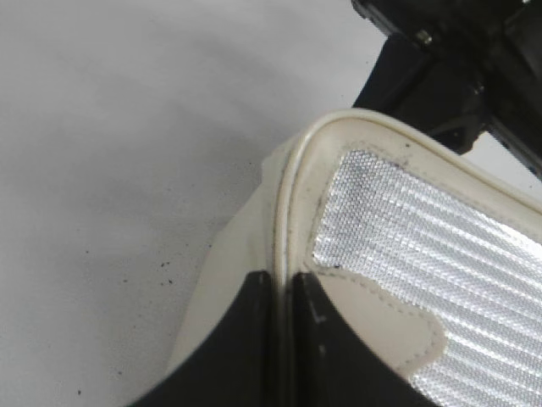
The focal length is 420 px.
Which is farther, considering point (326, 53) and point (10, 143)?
point (326, 53)

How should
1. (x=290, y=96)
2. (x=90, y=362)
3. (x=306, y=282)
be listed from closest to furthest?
(x=306, y=282) → (x=90, y=362) → (x=290, y=96)

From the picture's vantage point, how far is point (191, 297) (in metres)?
0.246

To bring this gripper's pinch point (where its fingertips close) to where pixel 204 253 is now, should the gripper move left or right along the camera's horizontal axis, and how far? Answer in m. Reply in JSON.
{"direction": "left", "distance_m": 0.043}

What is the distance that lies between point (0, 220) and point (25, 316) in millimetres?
56

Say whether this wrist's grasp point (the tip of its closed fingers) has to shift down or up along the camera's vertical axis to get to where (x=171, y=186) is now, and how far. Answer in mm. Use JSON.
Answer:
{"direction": "up", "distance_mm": 38}

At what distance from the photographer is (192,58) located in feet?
0.952

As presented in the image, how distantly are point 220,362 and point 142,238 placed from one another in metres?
0.187

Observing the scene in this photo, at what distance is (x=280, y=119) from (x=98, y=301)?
16.3cm

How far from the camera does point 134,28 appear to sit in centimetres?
28.6

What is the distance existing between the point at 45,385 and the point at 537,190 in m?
0.365

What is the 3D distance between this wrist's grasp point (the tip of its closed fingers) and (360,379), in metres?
0.052

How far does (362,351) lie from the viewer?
0.079 meters

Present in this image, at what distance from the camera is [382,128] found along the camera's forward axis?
0.156 metres

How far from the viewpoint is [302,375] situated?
8.7 cm

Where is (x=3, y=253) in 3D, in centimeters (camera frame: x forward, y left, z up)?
(23.1, 14.7, -3.5)

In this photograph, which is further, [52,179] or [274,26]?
[274,26]

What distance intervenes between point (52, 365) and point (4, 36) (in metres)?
0.202

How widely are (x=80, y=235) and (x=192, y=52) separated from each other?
0.469 feet

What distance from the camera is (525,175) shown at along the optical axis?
1.111ft

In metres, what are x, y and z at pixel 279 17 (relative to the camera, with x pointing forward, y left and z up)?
(0.318, -0.006, 0.131)

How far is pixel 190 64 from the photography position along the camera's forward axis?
0.947 ft

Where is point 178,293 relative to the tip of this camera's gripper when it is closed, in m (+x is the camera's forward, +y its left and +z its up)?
(0.125, 0.057, -0.026)

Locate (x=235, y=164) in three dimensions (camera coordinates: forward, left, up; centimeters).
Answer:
(27.7, 2.4, 1.7)

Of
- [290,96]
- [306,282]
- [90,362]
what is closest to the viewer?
[306,282]

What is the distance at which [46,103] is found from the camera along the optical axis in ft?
0.852

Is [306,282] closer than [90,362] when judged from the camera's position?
Yes
